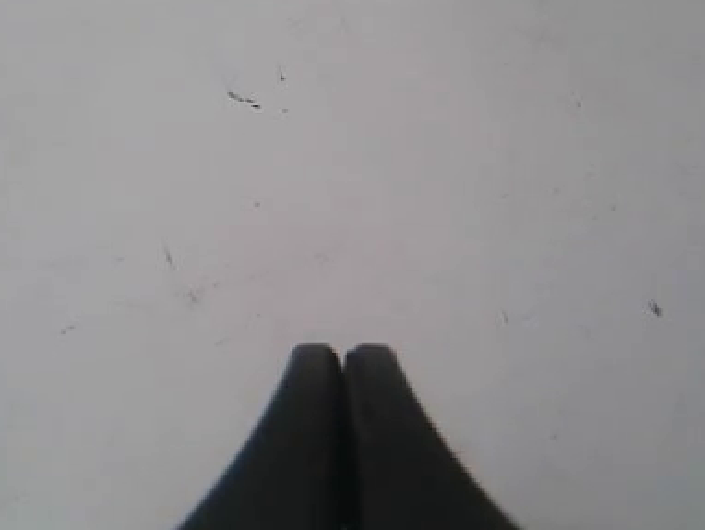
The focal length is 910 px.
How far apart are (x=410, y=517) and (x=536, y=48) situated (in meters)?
0.265

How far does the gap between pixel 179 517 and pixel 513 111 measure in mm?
165

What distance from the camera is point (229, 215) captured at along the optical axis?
27.6 centimetres

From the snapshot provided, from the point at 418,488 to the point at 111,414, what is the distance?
16.8cm

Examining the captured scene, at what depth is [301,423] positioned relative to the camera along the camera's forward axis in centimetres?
9.5

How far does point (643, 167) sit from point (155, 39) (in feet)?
0.583

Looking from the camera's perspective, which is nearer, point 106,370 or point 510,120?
point 106,370

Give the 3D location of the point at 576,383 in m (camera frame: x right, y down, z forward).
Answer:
(0.057, 0.030, 0.238)

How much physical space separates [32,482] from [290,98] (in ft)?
0.482

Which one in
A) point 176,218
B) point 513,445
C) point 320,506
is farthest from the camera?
point 176,218

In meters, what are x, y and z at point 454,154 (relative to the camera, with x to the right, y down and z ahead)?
(0.033, -0.035, 0.288)

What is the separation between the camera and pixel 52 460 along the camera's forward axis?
23.1 cm

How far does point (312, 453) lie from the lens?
0.297ft

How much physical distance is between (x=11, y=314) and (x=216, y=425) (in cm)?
7.1

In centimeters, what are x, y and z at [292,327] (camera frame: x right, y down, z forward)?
(-1.6, 1.7, 25.1)

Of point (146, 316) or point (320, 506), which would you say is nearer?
point (320, 506)

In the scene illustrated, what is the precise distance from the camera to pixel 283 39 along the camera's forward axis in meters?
0.328

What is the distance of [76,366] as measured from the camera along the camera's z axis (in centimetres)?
24.6

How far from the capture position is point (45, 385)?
24.3cm

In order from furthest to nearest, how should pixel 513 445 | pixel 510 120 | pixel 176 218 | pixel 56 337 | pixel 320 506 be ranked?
1. pixel 510 120
2. pixel 176 218
3. pixel 56 337
4. pixel 513 445
5. pixel 320 506

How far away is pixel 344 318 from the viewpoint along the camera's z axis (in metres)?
0.252

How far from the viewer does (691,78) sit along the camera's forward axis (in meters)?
0.307

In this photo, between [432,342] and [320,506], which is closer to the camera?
[320,506]
